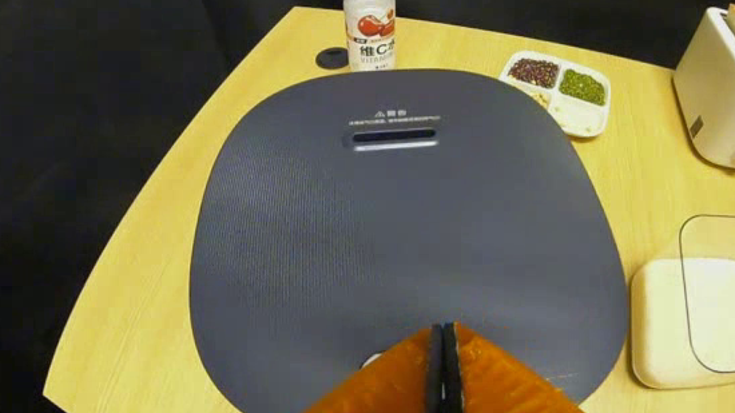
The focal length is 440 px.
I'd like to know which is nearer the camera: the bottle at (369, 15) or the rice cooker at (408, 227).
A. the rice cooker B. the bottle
A.
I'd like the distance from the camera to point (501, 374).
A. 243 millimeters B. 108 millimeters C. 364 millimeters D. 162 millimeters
B.
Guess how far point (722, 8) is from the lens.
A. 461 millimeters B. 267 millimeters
A.
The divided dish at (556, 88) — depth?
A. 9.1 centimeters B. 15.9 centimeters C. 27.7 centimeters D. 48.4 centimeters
D.
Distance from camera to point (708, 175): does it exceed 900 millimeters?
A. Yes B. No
B.
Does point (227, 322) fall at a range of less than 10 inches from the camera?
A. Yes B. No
A.
